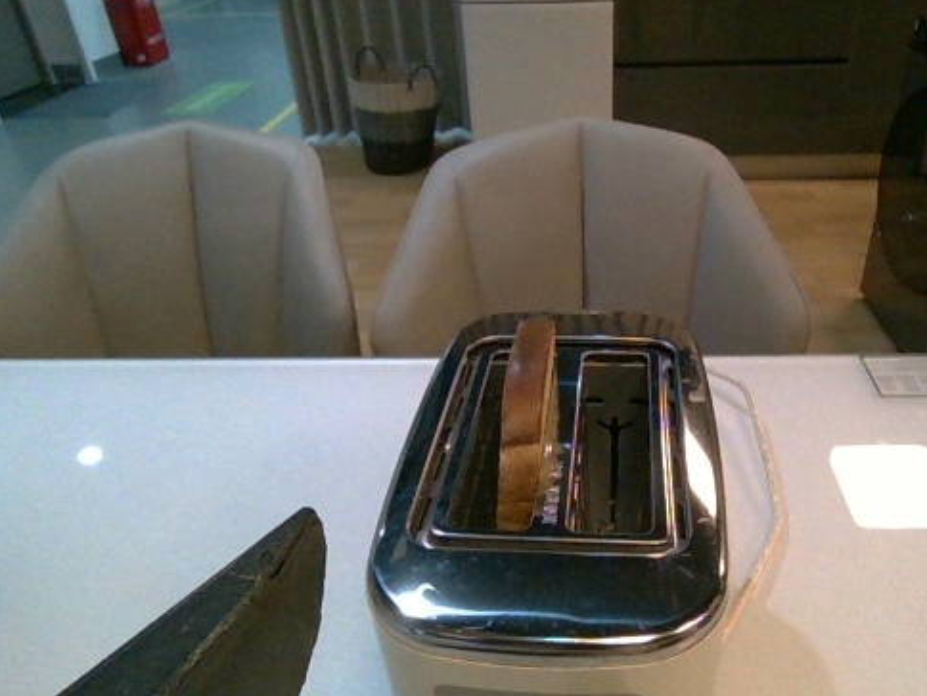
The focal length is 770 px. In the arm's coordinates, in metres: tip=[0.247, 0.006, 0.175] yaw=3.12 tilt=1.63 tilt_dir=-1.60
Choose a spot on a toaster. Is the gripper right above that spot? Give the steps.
Toaster: pixel (554, 553)
Spot straight below the gripper: below the picture
Offset right in the picture ≈ -0.020 m
Offset up in the picture ≈ 0.163 m
Picture right, in the arm's axes = (cos(yaw), sin(yaw)) = (cos(3.12), sin(3.12)) = (-1.000, 0.022)
Picture up, in the arm's axes = (-sin(yaw), cos(yaw)) = (-0.022, -1.000)
Move = offset right × picture right + offset up × picture up = -0.020 × (-1.000, 0.022) + 0.163 × (-0.022, -1.000) = (0.016, -0.163) m
Target = tip + move = (0.247, 0.006) + (0.016, -0.163) = (0.263, -0.157) m
Distance to move = √(0.016² + (-0.163)²) = 0.164 m
Lined up (within 0.02 m)? 0.164 ≥ 0.02, so no
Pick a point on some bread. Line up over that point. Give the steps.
Bread: pixel (527, 422)
Spot straight below the gripper: below the picture
Offset right in the picture ≈ -0.032 m
Offset up in the picture ≈ 0.220 m
Picture right, in the arm's axes = (cos(yaw), sin(yaw)) = (cos(3.12), sin(3.12)) = (-1.000, 0.022)
Picture up, in the arm's axes = (-sin(yaw), cos(yaw)) = (-0.022, -1.000)
Move = offset right × picture right + offset up × picture up = -0.032 × (-1.000, 0.022) + 0.220 × (-0.022, -1.000) = (0.027, -0.221) m
Target = tip + move = (0.247, 0.006) + (0.027, -0.221) = (0.274, -0.215) m
Distance to move = √(0.027² + (-0.221)²) = 0.223 m
Lined up before the move (within 0.02 m)? 0.223 ≥ 0.02, so no
